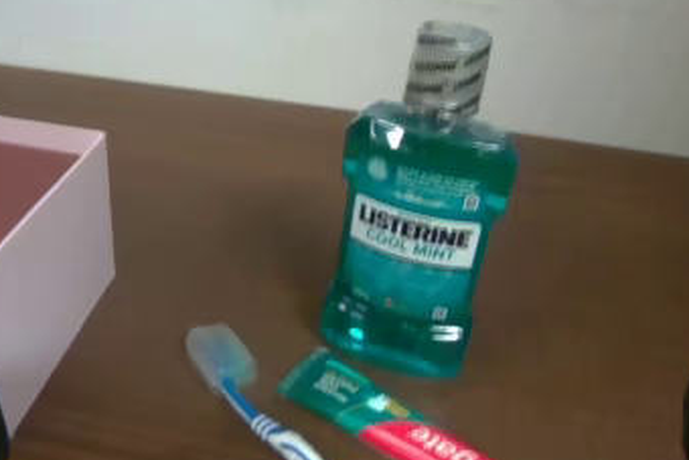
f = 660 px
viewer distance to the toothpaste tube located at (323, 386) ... 31 cm.
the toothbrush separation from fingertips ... 24 cm.
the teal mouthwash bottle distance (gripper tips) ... 19 cm.
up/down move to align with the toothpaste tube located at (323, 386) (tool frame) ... 15 cm down.
